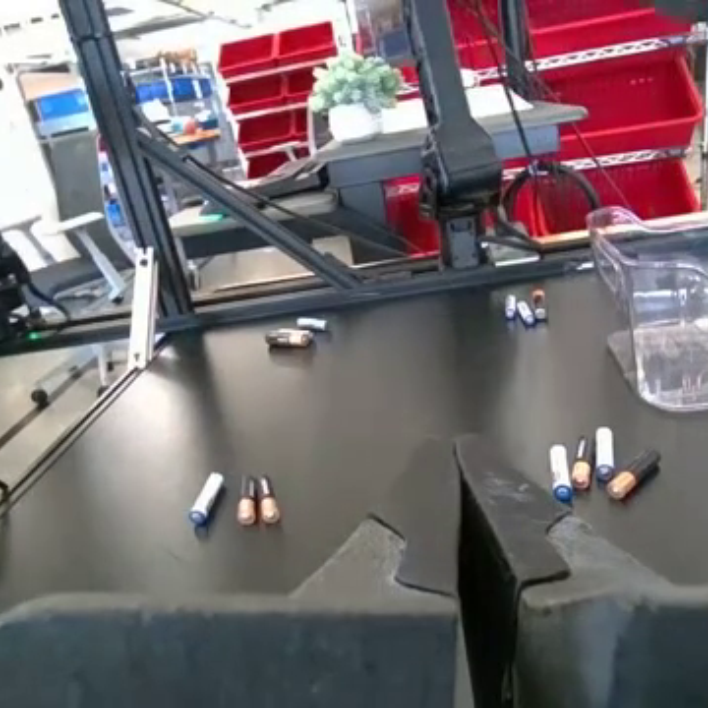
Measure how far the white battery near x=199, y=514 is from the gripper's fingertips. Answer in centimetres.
About 32.2 centimetres from the white battery near x=199, y=514.
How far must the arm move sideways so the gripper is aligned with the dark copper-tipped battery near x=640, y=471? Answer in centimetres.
Roughly 13.5 centimetres right for the dark copper-tipped battery near x=640, y=471.
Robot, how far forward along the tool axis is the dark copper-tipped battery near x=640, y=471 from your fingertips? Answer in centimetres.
Looks like 21.8 centimetres.
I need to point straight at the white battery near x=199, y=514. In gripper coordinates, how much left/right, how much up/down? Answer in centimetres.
The in-plane displacement from the gripper axis to the white battery near x=199, y=514 amounts to 12.4 centimetres left and 17.3 centimetres down.
